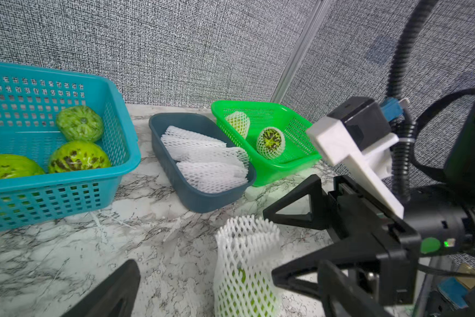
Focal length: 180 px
Give the end-effector-frame move to the blue basket at (12,99), all three parts.

Left: 35.3 cm, up: 4.1 cm, forward: 25.5 cm

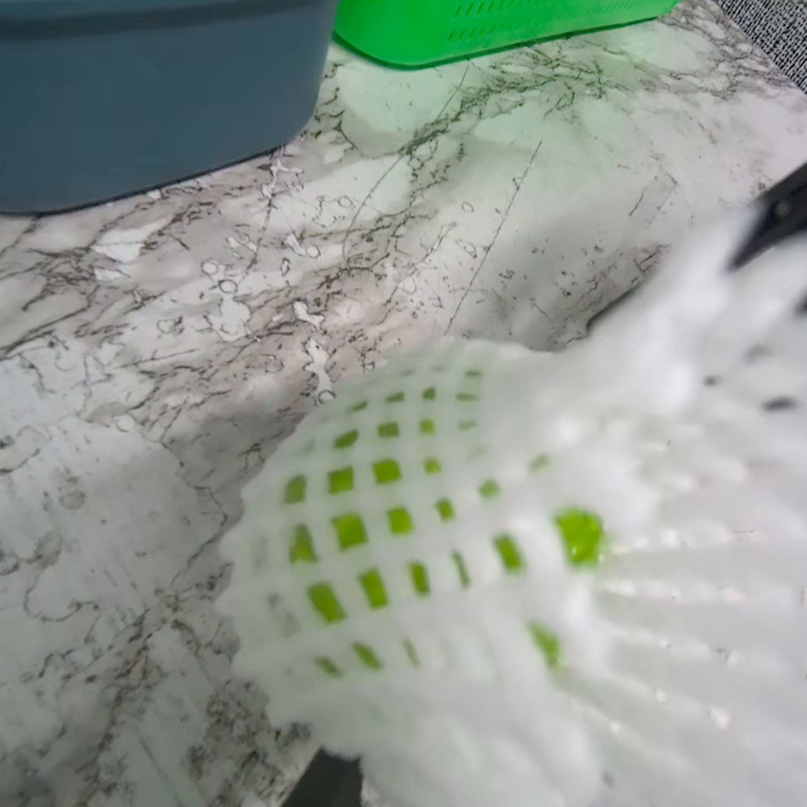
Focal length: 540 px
Give the end-effector-frame move to the blue basket at (22,93), all three parts.

Left: 9.9 cm, up: 9.9 cm, forward: 7.9 cm

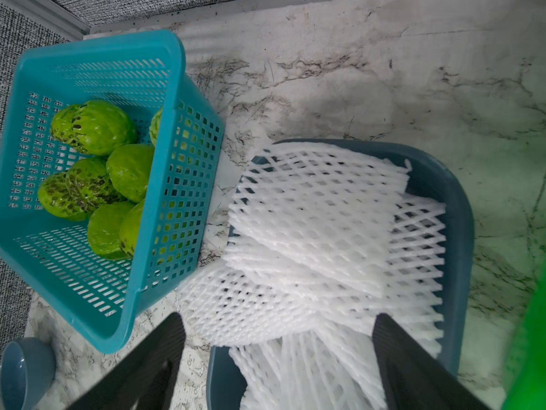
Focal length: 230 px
Give the end-effector-frame move to the blue basket at (128,70), all three parts.

Left: 17.5 cm, up: 9.3 cm, forward: 22.4 cm

